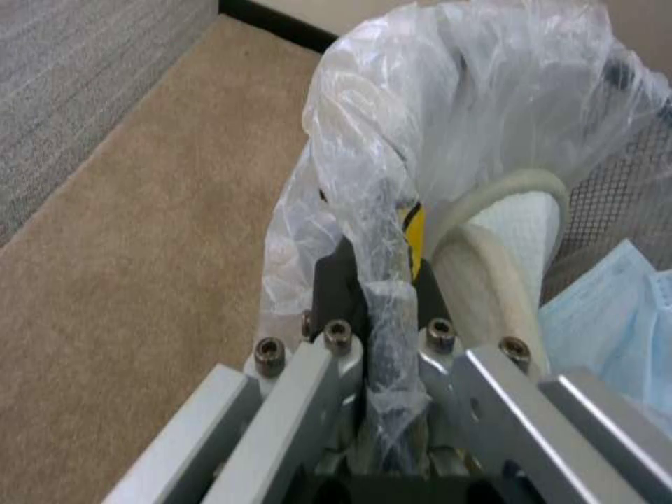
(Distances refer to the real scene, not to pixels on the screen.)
The distance from point (432,40) to point (241,103) is 67.4 centimetres.
When point (51,344) and point (288,42) are compared by camera distance, the farther is point (288,42).
The z-distance from the camera to point (241,103) is 72.5 centimetres.
The camera sees point (549,168) at a depth of 16.3 centimetres.
Taking point (432,40) as the reference, point (55,358) is farther away by 25.7 centimetres.
As far as I can tell, point (50,465) is 32.6 centimetres from the camera.
